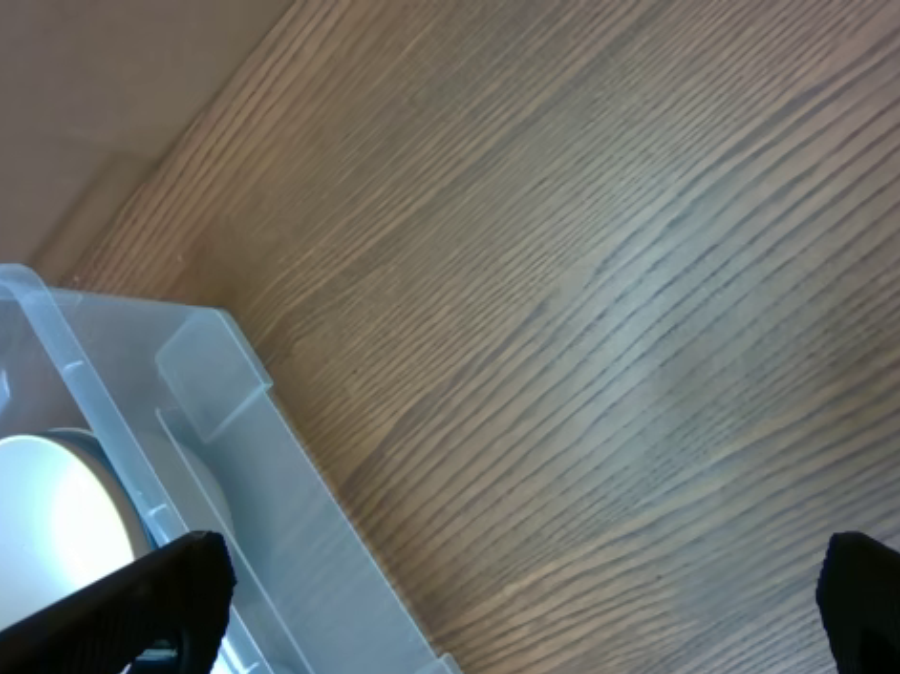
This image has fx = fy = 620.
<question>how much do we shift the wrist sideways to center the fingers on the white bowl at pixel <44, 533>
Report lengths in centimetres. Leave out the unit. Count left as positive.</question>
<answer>29.7</answer>
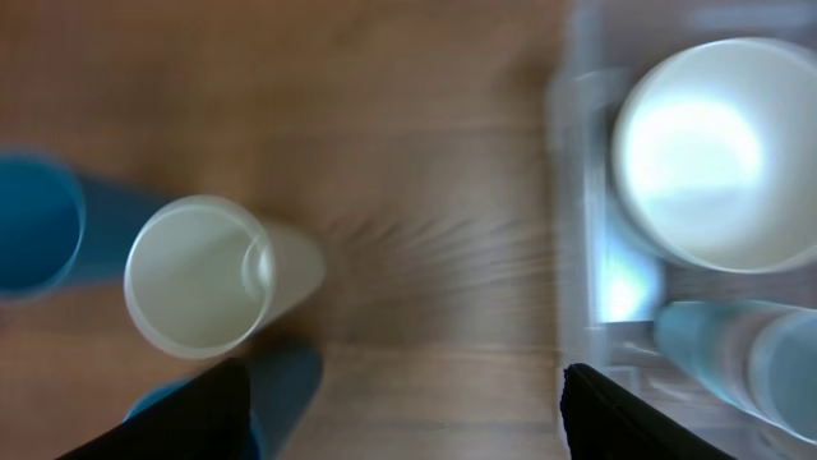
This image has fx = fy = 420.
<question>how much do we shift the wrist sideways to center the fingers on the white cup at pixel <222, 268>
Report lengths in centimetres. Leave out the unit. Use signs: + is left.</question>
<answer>16.3</answer>
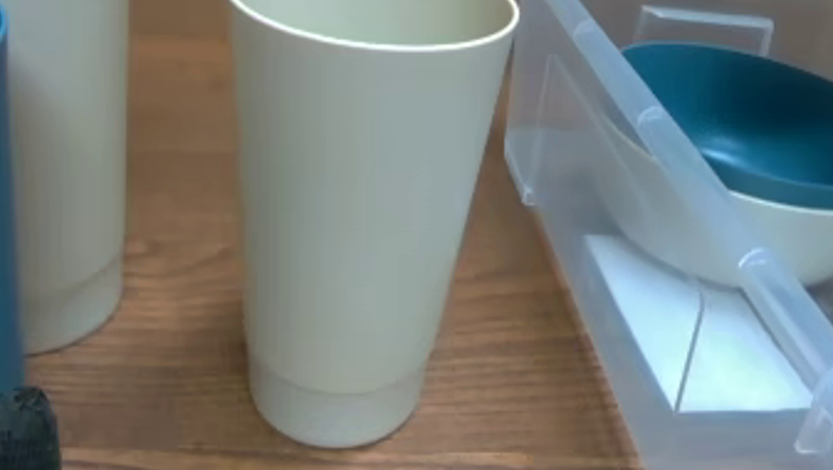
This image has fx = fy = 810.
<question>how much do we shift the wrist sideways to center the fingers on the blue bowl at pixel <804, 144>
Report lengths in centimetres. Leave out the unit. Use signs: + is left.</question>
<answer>-20.5</answer>
